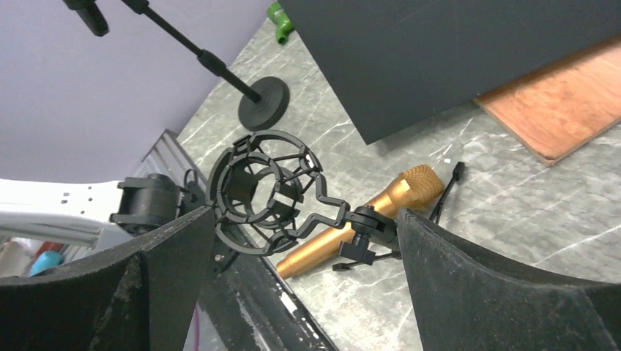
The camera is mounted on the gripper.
Given the black microphone located at <99, 29>, is the gold microphone located at <417, 186> down or up from it in the picture?
down
Pretend the robot grabs the gold microphone located at <417, 186> and brings it to the black microphone located at <99, 29>. Does the gripper carry it left or right in the frame?
left
moving the gripper 0.4 m forward: do the fingertips end up short of the black microphone located at <99, 29>?
nope
